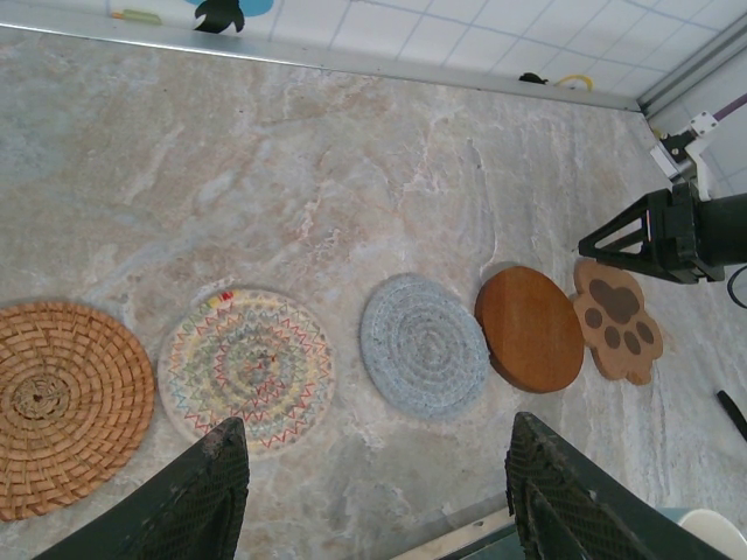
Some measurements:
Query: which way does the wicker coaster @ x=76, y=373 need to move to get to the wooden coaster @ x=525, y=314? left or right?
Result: right
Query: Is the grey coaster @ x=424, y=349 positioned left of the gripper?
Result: No
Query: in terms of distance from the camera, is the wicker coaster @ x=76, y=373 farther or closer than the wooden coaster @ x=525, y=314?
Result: closer
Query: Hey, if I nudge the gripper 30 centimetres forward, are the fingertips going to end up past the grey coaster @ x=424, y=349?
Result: Yes
